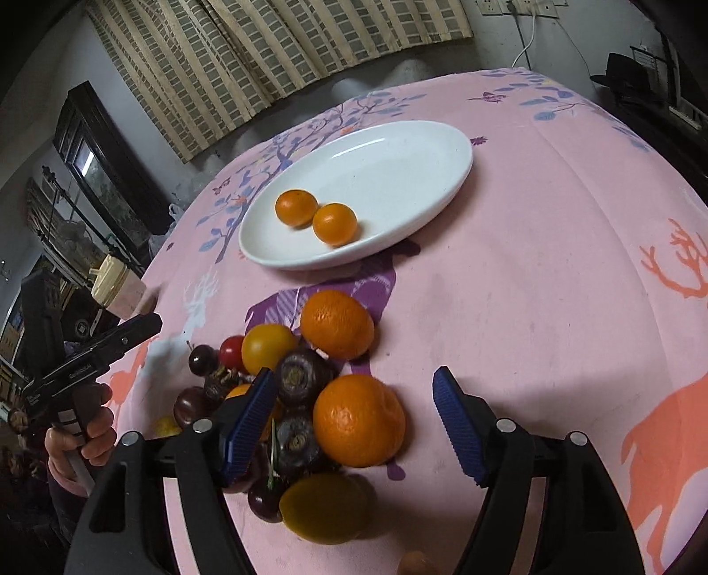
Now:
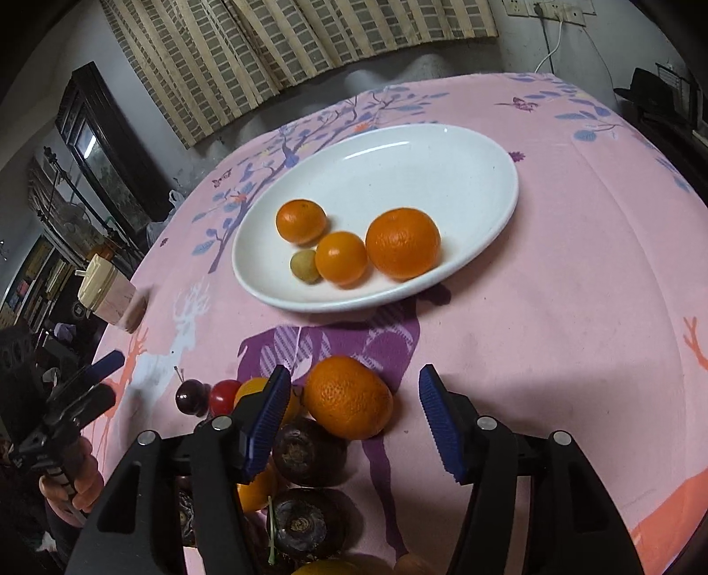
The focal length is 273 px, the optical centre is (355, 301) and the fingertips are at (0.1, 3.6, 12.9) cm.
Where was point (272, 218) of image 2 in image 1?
[272, 206]
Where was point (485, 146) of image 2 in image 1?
[449, 134]
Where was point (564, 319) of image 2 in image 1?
[519, 256]
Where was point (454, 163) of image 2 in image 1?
[425, 151]
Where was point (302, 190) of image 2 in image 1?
[296, 184]
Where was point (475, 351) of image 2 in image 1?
[442, 286]
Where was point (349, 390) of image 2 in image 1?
[335, 307]
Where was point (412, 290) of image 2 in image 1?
[387, 242]
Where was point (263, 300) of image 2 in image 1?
[267, 266]
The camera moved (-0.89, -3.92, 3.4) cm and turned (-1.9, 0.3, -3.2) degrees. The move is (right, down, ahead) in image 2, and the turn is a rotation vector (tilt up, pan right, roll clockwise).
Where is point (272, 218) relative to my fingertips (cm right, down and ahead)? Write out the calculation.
Match in image 1: (272, 206)
Lens distortion: too large to triangulate
Depth by eye ≈ 27.5 cm
Right of the camera ≈ -8.9 cm
Down from the camera ≈ -8.9 cm
Offset = (right, down, depth) − fingertips = (-8.9, -8.9, 27.5) − (0.1, 3.6, 12.9) = (-9.0, -12.5, 14.6) cm
Between the fingers? no
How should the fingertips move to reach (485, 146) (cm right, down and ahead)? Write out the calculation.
Match in image 1: (449, 134)
Lens distortion: too large to triangulate
Depth by eye ≈ 19.7 cm
Right of the camera ≈ 11.7 cm
Down from the camera ≈ -14.0 cm
Offset = (right, down, depth) − fingertips = (11.7, -14.0, 19.7) − (0.1, 3.6, 12.9) = (11.6, -17.6, 6.8) cm
Between the fingers? no
